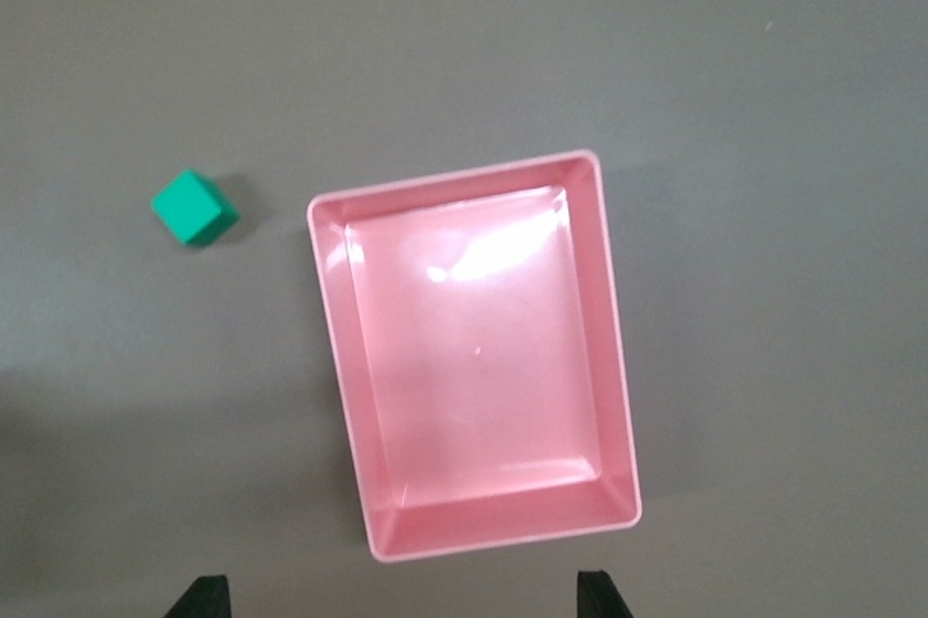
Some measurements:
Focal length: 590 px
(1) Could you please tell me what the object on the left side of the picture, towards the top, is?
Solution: A green block
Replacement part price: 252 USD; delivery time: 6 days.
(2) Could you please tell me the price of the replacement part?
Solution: The replacement part costs 252 USD.
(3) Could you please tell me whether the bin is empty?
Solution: Yes, the bin is empty.
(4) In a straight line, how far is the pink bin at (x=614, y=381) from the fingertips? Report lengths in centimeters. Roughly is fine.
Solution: Approximately 39 cm.
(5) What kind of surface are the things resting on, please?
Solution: A plain grey surface
